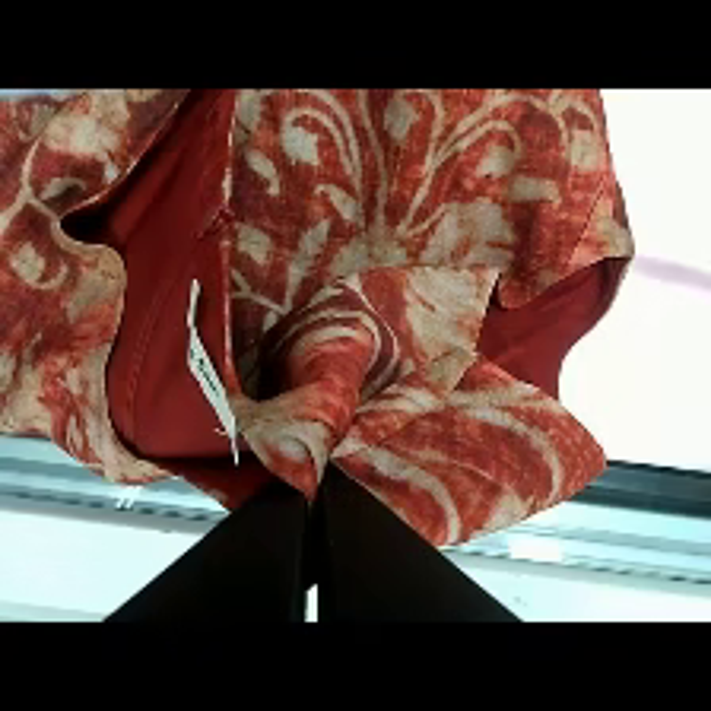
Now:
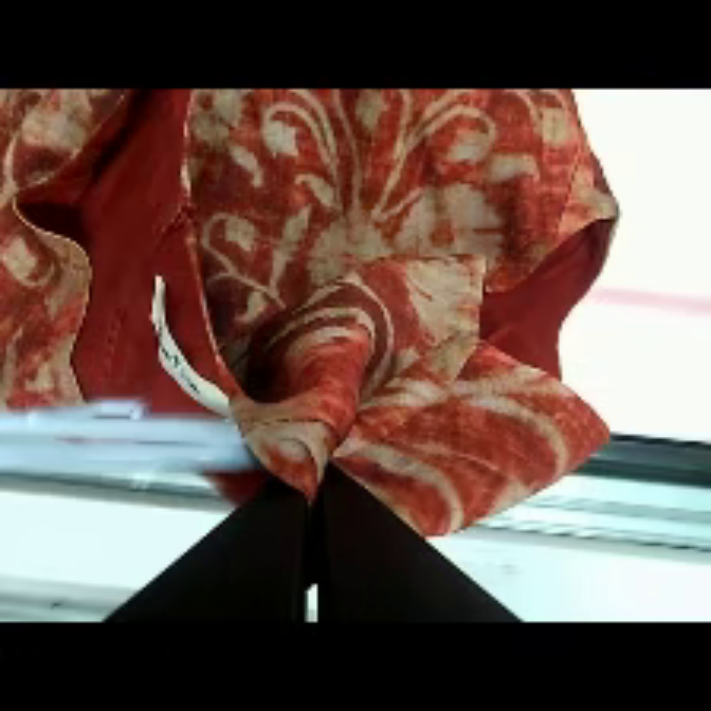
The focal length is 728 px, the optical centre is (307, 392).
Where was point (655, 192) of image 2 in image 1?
[684, 214]
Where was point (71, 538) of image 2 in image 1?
[58, 560]
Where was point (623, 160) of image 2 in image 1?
[653, 180]
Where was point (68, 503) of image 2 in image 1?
[55, 523]
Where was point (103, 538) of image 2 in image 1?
[91, 560]
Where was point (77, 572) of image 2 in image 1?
[63, 596]
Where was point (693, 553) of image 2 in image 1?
out of view
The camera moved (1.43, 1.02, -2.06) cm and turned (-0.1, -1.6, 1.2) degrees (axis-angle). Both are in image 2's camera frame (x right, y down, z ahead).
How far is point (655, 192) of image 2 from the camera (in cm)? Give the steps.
Same point in image 1: (684, 214)
Lens distortion: small
Without the rotation = (684, 214) rotated by (0.1, 1.6, -1.2) degrees = (706, 202)
Shift in x = 706 - 655 = 51 px
Pixels from centre = 706 - 307 = 399 px
Depth = (focal length * move right - pixels from centre * move ahead) / shift = (728 * 1.43 - 399 * (-2.06)) / 51 = (1041.04 - (-821.94)) / 51 = 1862.98 / 51 = 36.5 cm
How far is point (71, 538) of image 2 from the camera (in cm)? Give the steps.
Same point in image 1: (58, 560)
Lens distortion: small
Without the rotation = (58, 560) rotated by (0.1, 1.6, -1.2) degrees = (84, 562)
Shift in y = 562 - 538 = 24 px
Pixels from centre = 562 - 392 = 170 px
Depth = (focal length * move down - pixels from centre * move ahead) / shift = (728 * 1.02 - 170 * (-2.06)) / 24 = (742.56 - (-350.2)) / 24 = 1092.76 / 24 = 45.5 cm
